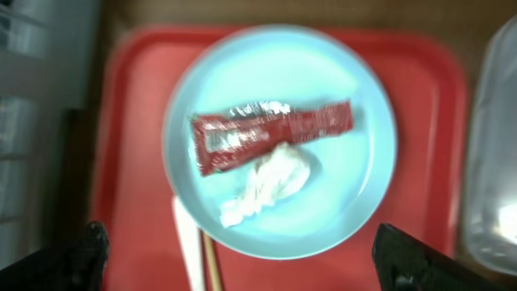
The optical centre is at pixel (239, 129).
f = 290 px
How is the shiny red wrapper positioned relative to the gripper's fingertips? Answer with x, y, z in m, where the camera axes are x right, y down, z forward.
Answer: [-0.004, -0.027, 0.147]
